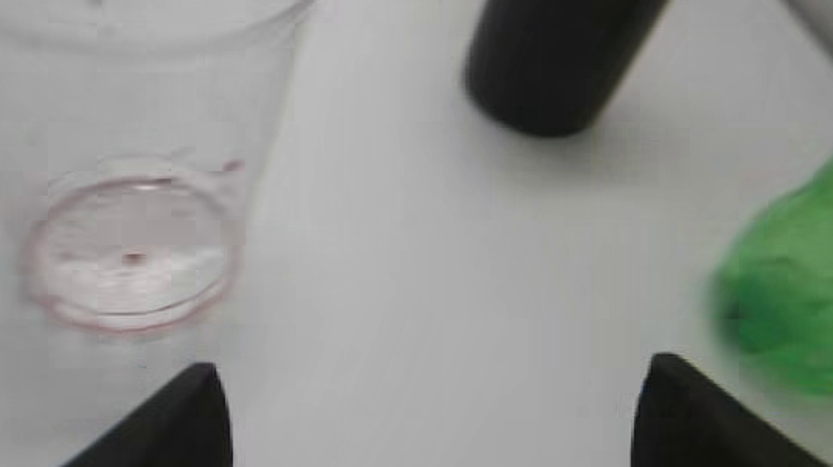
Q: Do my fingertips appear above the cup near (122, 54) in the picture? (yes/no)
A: No.
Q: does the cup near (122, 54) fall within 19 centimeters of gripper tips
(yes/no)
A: Yes.
